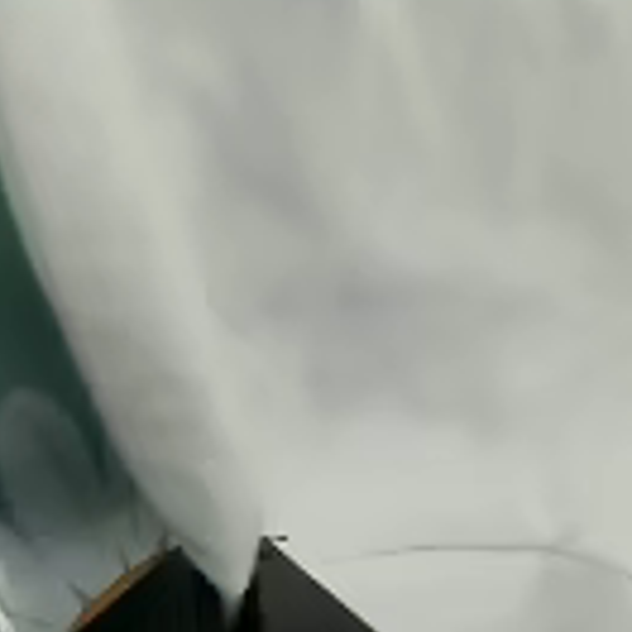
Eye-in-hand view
(1) From where this photo was taken, how far away is pixel (7, 294), in centimeters?
Solution: 14.2 cm
(2) quick q: pixel (31, 620) under 40 cm from the cam? Reply YES or NO.
Solution: YES
(3) What's the camera depth reading for pixel (7, 390), in centimeters?
Solution: 14.6 cm
